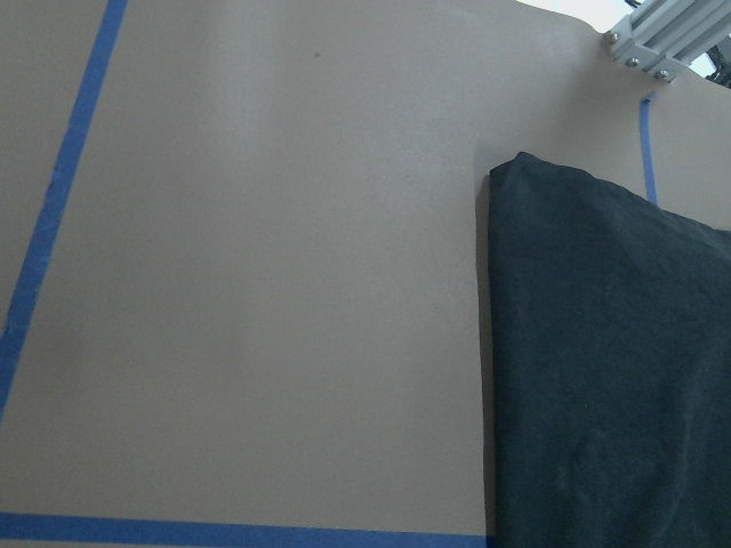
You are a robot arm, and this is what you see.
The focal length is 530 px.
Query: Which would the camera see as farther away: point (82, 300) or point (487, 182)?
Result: Point (487, 182) is more distant.
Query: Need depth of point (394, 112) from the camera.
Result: Roughly 14.0 in.
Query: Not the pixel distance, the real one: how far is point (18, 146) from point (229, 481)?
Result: Looks like 7.7 in.
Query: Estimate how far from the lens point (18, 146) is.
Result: It's 10.4 in away.
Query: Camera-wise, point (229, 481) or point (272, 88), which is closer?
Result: That's point (229, 481).
